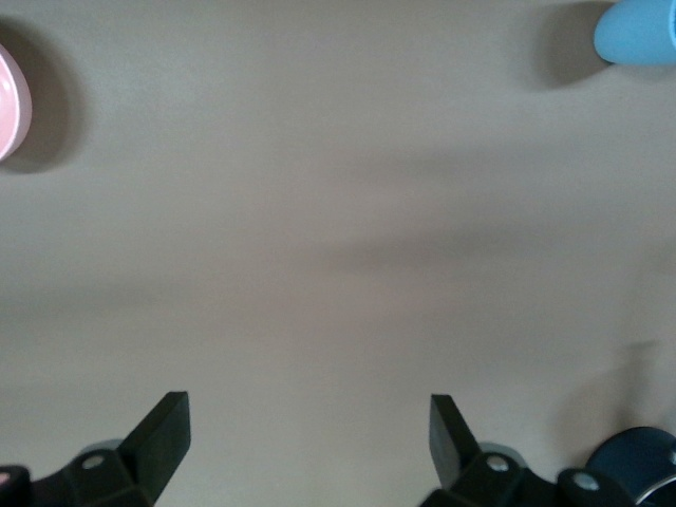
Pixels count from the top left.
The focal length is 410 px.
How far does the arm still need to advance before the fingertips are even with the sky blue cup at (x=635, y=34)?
22.8 centimetres
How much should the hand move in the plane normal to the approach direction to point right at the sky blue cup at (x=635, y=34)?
right by 27.8 centimetres; up by 23.4 centimetres
